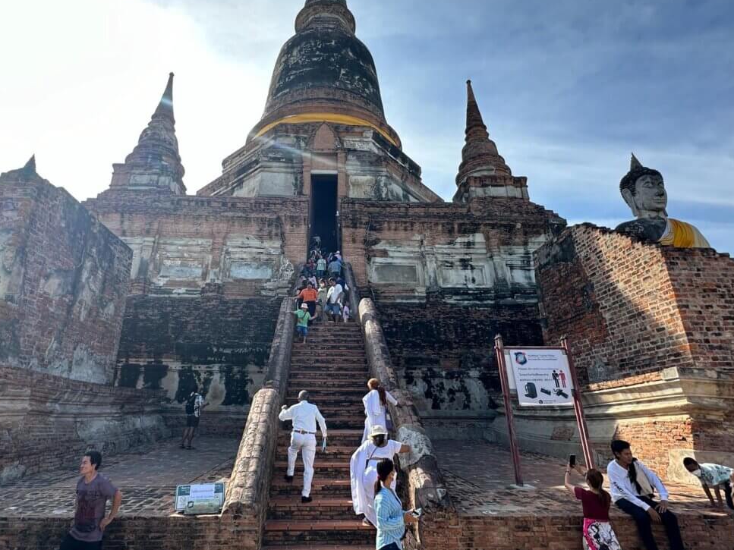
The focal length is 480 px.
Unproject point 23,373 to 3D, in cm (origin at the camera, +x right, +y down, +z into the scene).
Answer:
(-505, 144, 683)

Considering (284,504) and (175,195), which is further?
(175,195)

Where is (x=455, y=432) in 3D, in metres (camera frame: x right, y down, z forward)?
(2.06, 3.73, 12.16)

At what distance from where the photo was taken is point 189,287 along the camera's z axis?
13924 millimetres

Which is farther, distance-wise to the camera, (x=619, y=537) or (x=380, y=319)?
(x=380, y=319)

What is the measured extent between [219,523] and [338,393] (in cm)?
395

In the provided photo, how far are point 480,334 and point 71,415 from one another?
9.80 meters

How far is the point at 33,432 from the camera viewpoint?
23.0 ft

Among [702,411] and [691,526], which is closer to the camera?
[691,526]

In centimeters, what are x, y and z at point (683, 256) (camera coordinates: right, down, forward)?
(536, -37, 873)

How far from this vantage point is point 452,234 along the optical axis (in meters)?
15.6

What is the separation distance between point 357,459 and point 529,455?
660cm

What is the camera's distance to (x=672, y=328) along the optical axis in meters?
8.41

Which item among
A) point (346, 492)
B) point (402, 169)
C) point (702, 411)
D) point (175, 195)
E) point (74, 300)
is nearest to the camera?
point (346, 492)

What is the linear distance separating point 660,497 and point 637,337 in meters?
4.65

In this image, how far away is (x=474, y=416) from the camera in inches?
487

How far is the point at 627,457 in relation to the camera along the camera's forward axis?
5.35 m

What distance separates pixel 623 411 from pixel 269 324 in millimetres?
8424

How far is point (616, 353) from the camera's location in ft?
32.6

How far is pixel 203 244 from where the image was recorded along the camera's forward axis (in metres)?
14.4

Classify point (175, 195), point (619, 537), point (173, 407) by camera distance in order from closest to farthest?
1. point (619, 537)
2. point (173, 407)
3. point (175, 195)

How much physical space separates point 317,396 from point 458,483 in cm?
258

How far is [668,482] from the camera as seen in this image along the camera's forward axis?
294 inches
